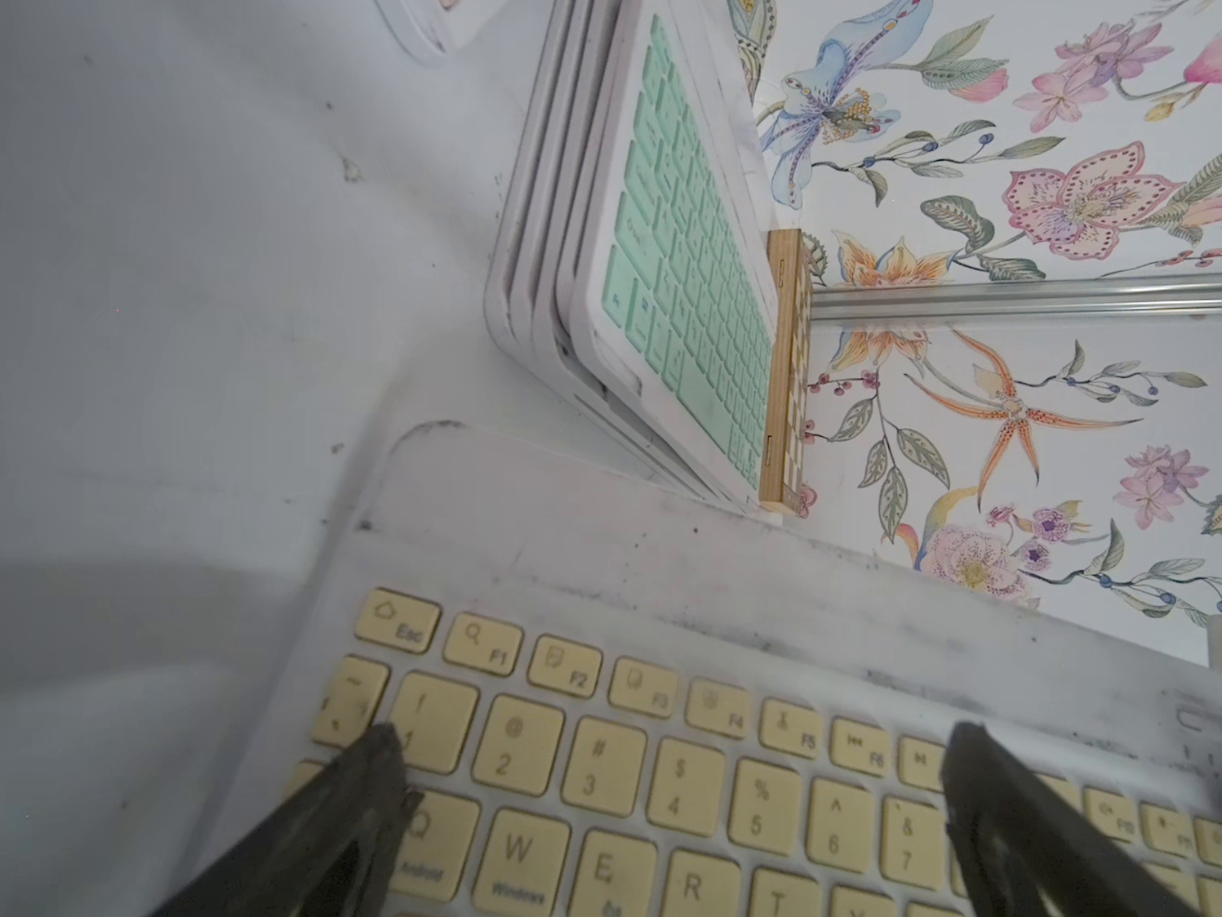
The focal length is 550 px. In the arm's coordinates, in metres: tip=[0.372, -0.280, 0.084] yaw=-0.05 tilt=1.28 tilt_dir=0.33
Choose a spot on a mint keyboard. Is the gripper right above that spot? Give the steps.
Mint keyboard: at (677, 283)
Spot straight below the gripper: (366, 689)
Offset right in the image ≈ 0.113 m
Offset up in the image ≈ 0.095 m
Image right, in the arm's axes = (cos(yaw), sin(yaw)) = (cos(-0.05), sin(-0.05)) = (0.999, -0.050)
Image up, in the arm's axes = (-sin(yaw), cos(yaw)) = (0.050, 0.999)
Move = offset right · image right + offset up · image up = 0.113 · (0.999, -0.050) + 0.095 · (0.050, 0.999) = (0.118, 0.089) m
Goal = tip + move = (0.372, -0.280) + (0.118, 0.089) = (0.490, -0.191) m
Length of the move = √(0.118² + 0.089²) = 0.148 m
Lined up (within 0.02 m)? 0.148 ≥ 0.02, so no
